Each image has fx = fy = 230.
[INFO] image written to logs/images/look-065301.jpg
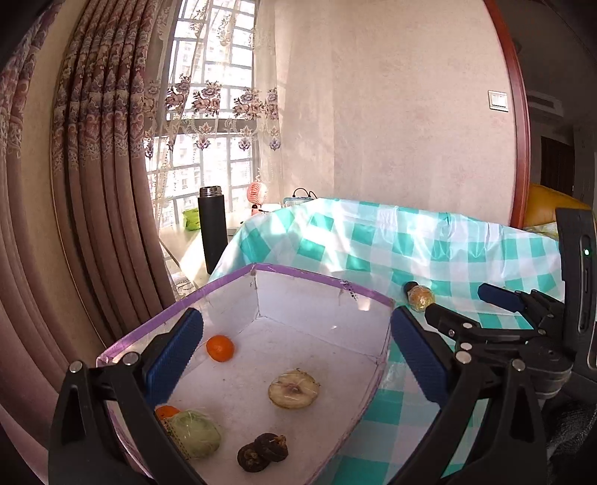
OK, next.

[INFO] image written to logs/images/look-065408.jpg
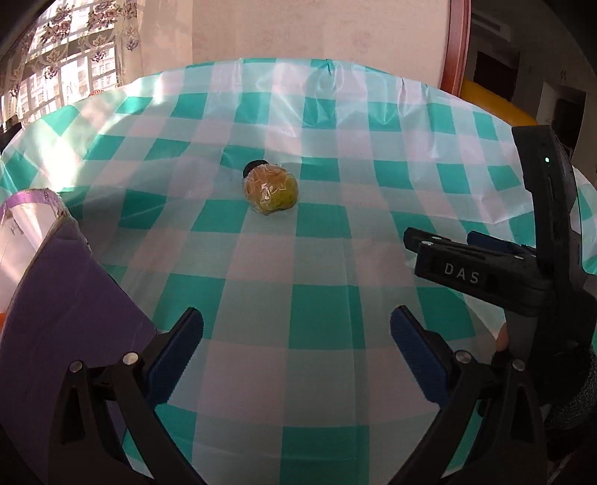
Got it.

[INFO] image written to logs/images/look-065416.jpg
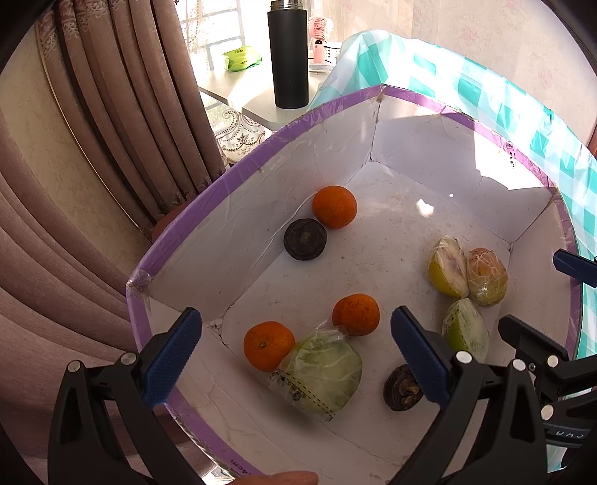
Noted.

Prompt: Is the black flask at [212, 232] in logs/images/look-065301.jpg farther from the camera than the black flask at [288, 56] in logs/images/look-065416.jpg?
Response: Yep

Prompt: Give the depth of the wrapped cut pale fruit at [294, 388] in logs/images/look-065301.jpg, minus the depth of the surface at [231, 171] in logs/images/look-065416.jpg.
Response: 11.7 cm

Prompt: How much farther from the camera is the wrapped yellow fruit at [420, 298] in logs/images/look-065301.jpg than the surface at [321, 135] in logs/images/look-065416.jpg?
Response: 22.4 cm

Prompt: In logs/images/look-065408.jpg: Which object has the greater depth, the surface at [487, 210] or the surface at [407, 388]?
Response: The surface at [487, 210]

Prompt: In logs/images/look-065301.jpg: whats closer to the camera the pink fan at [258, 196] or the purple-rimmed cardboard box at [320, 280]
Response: The purple-rimmed cardboard box

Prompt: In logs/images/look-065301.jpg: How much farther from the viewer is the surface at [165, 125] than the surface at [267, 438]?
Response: 57.5 cm

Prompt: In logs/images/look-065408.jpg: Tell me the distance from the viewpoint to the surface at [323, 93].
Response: 31.7 cm

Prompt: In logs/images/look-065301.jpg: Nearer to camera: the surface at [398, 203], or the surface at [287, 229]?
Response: The surface at [287, 229]

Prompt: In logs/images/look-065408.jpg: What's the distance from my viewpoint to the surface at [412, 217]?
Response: 26.3 cm

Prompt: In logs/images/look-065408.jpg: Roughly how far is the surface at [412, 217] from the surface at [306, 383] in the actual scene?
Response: 22.8 cm

